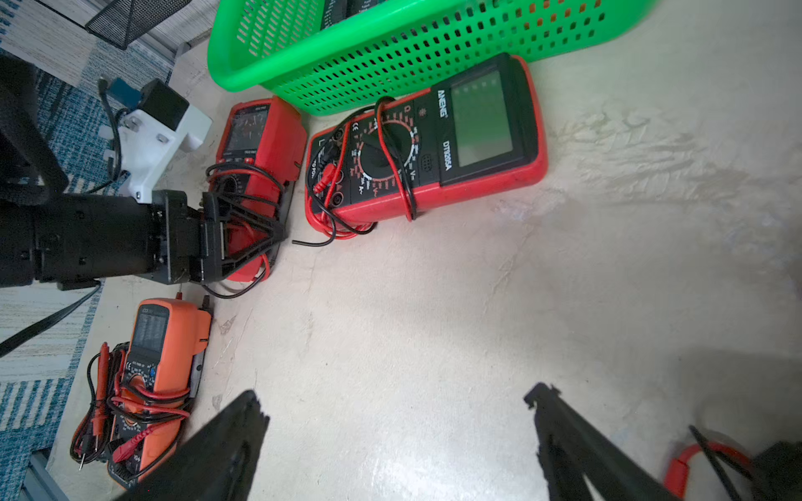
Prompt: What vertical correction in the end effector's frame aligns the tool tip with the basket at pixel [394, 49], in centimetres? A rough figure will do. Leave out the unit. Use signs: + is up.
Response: 12

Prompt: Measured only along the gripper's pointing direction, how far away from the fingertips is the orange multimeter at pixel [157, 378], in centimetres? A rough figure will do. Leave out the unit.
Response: 13

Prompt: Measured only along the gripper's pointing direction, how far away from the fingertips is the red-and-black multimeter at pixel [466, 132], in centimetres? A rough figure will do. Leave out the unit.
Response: 14

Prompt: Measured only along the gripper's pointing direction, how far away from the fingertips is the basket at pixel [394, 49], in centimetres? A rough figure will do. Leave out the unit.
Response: 17

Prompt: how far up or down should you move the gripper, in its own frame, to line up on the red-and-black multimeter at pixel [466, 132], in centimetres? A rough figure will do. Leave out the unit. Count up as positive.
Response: 7

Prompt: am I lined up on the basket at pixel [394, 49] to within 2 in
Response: no

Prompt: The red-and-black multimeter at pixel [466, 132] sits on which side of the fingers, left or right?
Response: right

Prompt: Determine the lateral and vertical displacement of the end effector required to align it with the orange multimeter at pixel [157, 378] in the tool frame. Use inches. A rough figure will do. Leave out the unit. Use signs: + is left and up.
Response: [9, -6]

